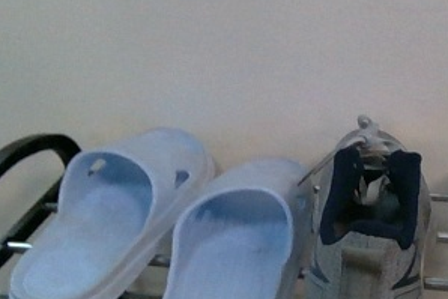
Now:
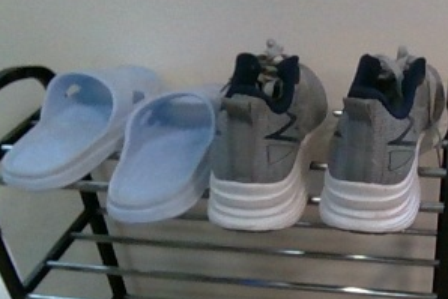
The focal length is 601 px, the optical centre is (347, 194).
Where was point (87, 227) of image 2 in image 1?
hidden
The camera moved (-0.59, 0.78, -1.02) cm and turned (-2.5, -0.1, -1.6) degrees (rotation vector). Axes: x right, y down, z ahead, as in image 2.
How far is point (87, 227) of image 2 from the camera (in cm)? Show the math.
Match in image 1: hidden, so can't triangulate
Depth by eye ≈ 81.0 cm
